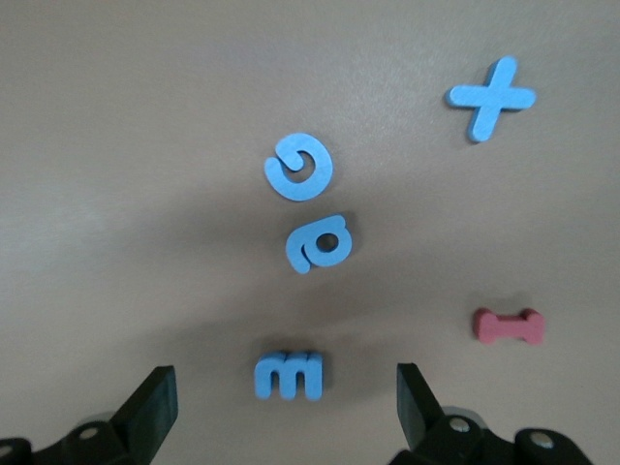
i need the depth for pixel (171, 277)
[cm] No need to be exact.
20

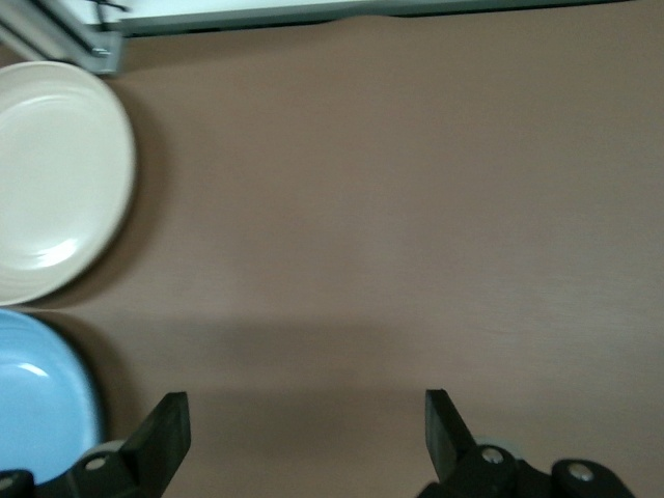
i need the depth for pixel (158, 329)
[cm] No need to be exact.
29

